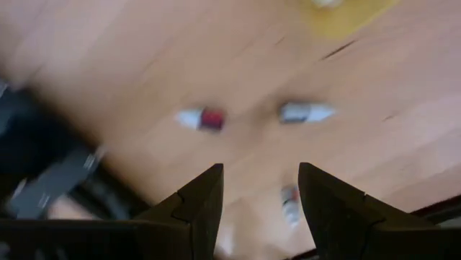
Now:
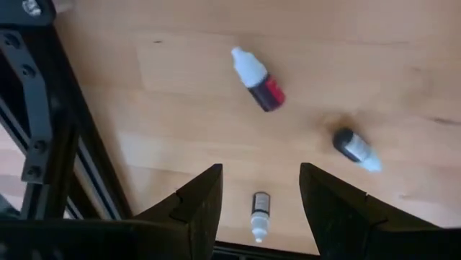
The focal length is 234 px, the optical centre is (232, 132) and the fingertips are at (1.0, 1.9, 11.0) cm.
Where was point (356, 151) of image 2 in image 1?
[295, 113]
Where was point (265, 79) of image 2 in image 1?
[202, 115]
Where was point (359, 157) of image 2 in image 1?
[303, 116]
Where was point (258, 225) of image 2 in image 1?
[290, 211]
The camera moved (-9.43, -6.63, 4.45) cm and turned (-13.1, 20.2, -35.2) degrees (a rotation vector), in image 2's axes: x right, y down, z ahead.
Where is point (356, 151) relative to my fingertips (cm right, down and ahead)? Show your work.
Same point in image 1: (295, 113)
Lens distortion: small
Without the rotation = (295, 113) rotated by (13.1, -20.2, 35.2) degrees = (232, 77)
Parallax in x = 232 − 356 = -124 px
Pixels from centre = 232 − 232 = 0 px
Depth = (focal length × move right − pixels from centre × move ahead) / parallax = (234 × (-9.43) − 0 × 4.45) / (-124) = (-2206.62 − 0) / (-124) = -2206.62 / (-124) = 17.8 cm
Right of the camera = (x − centre x) × depth / focal length = (356 − 232) × 17.8 / 234 = 9.4 cm
Down from the camera = (y − centre y) × depth / focal length = (151 − 132) × 17.8 / 234 = 1.4 cm
Offset = (right, down, depth) − fingertips = (9.4, 1.4, 17.8) − (1.0, 1.9, 11.0) = (8.4, -0.5, 6.8) cm
Is that point where the fingertips would close? no
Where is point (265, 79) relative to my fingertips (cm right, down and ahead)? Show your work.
Same point in image 1: (202, 115)
Lens distortion: small
Without the rotation = (202, 115) rotated by (13.1, -20.2, 35.2) degrees = (148, 13)
Parallax in x = 148 − 265 = -117 px
Pixels from centre = 148 − 232 = -84 px
Depth = (focal length × move right − pixels from centre × move ahead) / parallax = (234 × (-9.43) − (-84) × 4.45) / (-117) = (-2206.62 − (-373.8)) / (-117) = -1832.82 / (-117) = 15.7 cm
Right of the camera = (x − centre x) × depth / focal length = (265 − 232) × 15.7 / 234 = 2.2 cm
Down from the camera = (y − centre y) × depth / focal length = (79 − 132) × 15.7 / 234 = -3.6 cm
Offset = (right, down, depth) − fingertips = (2.2, -3.6, 15.7) − (1.0, 1.9, 11.0) = (1.2, -5.5, 4.7) cm
Is that point where the fingertips would close? no
